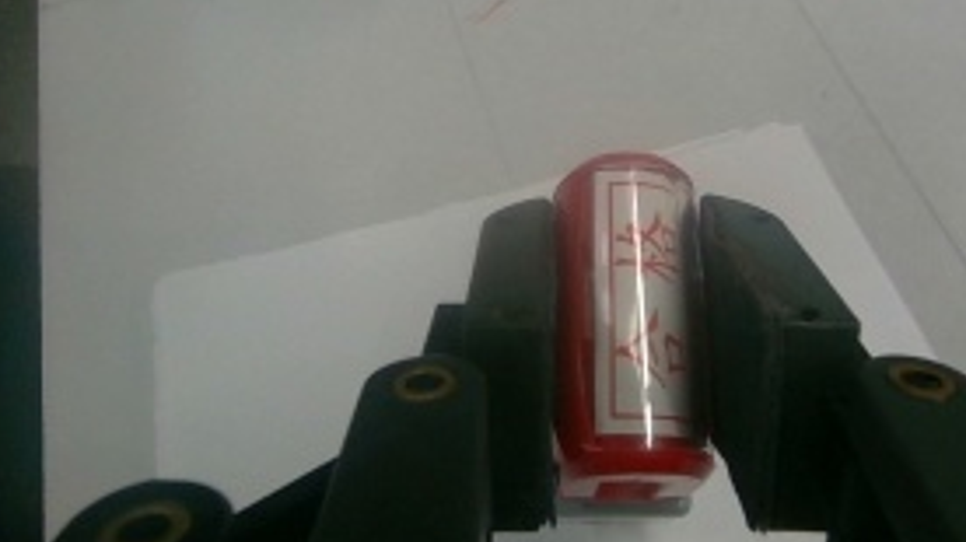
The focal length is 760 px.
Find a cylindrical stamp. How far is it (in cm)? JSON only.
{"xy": [628, 382], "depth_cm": 8.7}
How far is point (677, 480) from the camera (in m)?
0.087
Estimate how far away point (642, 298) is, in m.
0.092
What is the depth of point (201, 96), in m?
0.193
